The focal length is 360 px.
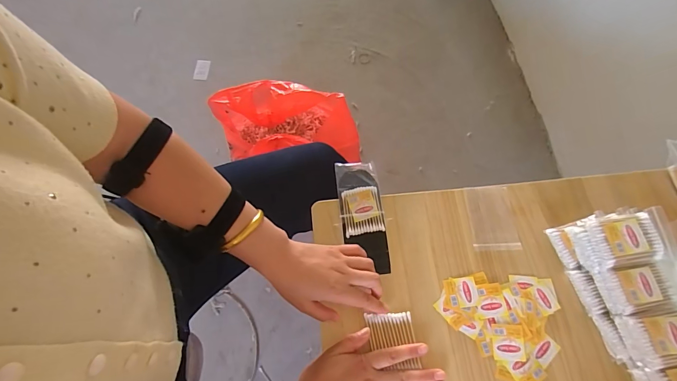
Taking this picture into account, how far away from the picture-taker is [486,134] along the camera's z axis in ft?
3.922

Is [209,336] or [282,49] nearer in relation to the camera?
[209,336]

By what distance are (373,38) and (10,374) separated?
1.414m

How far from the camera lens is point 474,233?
0.534m

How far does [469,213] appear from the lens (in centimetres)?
54.5

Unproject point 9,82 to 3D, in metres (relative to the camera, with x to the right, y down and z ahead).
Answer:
(-0.188, -0.062, 0.203)

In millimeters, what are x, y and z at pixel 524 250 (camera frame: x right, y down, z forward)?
(273, 89, 525)

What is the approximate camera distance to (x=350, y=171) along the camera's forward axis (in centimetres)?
56.9

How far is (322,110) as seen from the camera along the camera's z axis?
107.9 cm

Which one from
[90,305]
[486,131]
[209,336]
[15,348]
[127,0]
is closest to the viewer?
[15,348]

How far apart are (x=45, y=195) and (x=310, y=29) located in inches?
53.43

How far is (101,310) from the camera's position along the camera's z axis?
203 millimetres

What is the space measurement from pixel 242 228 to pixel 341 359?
0.201 m

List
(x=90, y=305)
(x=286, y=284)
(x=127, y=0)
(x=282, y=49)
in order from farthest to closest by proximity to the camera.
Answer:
(x=127, y=0)
(x=282, y=49)
(x=286, y=284)
(x=90, y=305)

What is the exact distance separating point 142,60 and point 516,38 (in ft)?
5.326

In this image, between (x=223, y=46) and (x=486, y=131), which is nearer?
(x=486, y=131)

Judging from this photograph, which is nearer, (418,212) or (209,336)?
(418,212)

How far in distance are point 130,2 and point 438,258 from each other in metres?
1.728

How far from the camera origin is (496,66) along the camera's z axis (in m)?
1.328

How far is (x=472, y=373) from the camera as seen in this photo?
456 millimetres

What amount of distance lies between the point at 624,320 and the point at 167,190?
1.789 feet

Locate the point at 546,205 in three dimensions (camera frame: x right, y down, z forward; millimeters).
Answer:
(322, 24, 553)

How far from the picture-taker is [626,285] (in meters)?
0.435
